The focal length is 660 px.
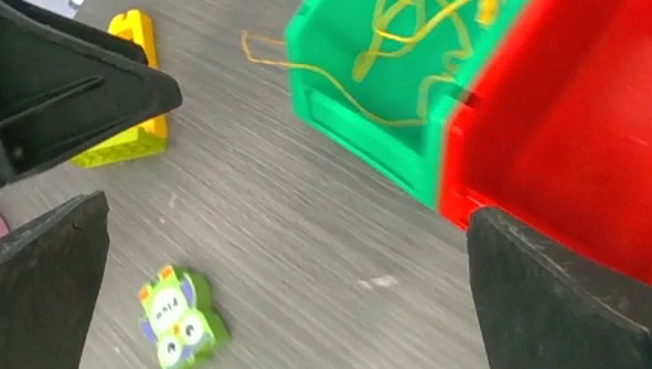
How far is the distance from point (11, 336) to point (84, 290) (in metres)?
0.035

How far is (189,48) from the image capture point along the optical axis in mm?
539

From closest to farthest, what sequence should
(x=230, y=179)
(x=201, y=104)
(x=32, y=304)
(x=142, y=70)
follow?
(x=32, y=304), (x=142, y=70), (x=230, y=179), (x=201, y=104)

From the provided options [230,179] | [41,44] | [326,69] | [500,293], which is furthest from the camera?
[230,179]

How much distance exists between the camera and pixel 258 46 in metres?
0.499

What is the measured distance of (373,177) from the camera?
42.3 cm

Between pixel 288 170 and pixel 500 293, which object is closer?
pixel 500 293

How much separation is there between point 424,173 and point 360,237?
8.2 centimetres

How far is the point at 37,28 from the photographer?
243 millimetres

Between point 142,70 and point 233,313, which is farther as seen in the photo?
point 233,313

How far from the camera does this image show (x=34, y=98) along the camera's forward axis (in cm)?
25.3

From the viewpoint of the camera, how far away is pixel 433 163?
34.2 centimetres

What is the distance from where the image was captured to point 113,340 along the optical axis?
1.654ft

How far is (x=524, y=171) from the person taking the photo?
14.67 inches

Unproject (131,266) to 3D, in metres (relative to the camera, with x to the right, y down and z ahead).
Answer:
(-0.152, 0.063, 0.513)

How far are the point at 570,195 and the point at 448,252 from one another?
0.244 ft

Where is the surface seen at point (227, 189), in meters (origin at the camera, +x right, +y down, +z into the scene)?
(-0.072, 0.003, 0.481)

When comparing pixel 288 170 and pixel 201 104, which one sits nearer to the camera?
pixel 288 170

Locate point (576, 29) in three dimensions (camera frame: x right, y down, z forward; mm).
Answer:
(130, -81, 343)

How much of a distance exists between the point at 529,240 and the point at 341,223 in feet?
1.024

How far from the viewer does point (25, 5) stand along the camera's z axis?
28.5cm

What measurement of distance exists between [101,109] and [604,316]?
0.227 metres

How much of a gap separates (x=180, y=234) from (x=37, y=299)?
15.35 inches
